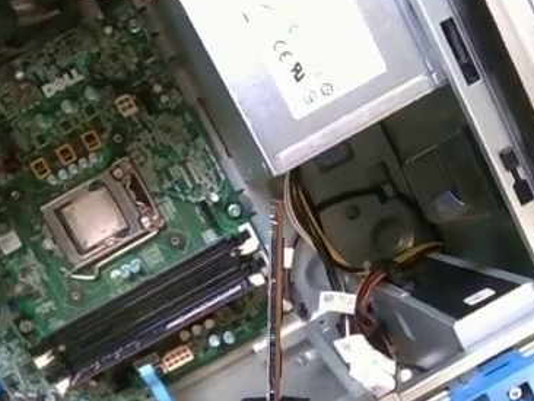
The true width of the long black DIMM sockets is 3.7 cm.
The longest side of the long black DIMM sockets is approximately 14.0 cm.
Depth comparison of the grey metal power supply box and the green motherboard: the farther is the green motherboard.
In this image, the depth of the long black DIMM sockets is roughly 37.6 cm.
distance from the grey metal power supply box at (x=310, y=37) to the long black DIMM sockets at (x=153, y=312) is roughly 20.8 cm
